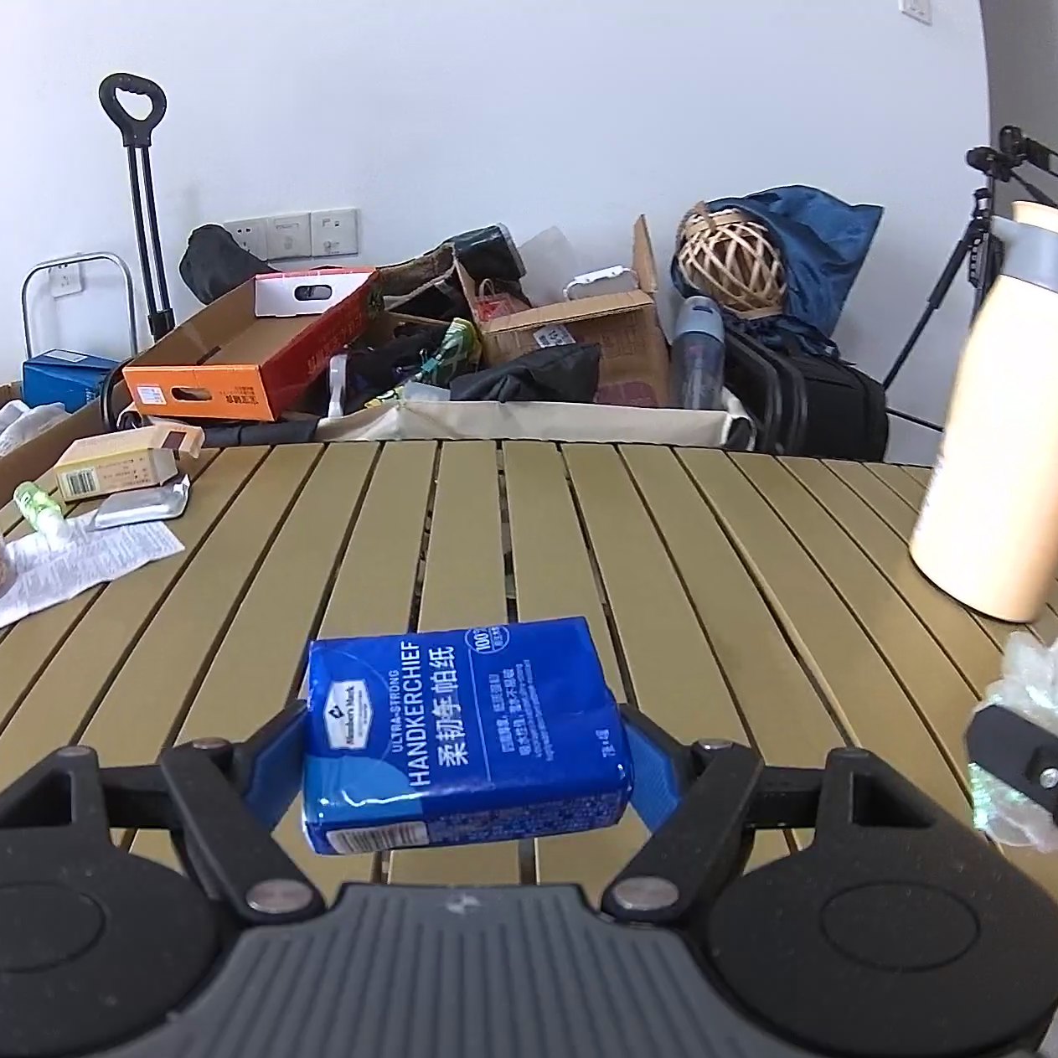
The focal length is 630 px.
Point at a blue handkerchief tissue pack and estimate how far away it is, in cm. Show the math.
Position in the image: (465, 734)
Edges: (303, 750), (621, 723)
Size in the image = √((621 - 303)² + (750 - 723)²) = 319 px
Real size ≈ 6.9 cm
Depth = focal length × real size / size in the image = 630 × 6.9 / 319 = 13.6 cm
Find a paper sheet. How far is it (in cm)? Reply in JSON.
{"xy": [67, 570], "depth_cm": 43.2}
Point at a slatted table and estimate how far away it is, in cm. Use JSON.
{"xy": [678, 537], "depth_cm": 46.5}
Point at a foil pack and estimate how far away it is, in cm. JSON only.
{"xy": [141, 508], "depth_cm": 50.5}
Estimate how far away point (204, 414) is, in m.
0.694
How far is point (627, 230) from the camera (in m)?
1.005
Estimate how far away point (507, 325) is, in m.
0.711
